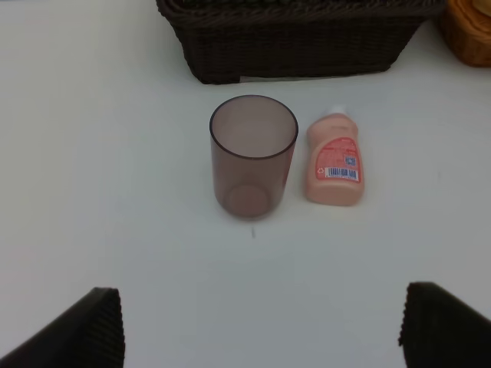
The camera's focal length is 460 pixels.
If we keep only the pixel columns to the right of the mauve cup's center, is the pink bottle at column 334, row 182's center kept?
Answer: yes
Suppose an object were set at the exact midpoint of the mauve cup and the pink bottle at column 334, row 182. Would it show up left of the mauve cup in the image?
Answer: no
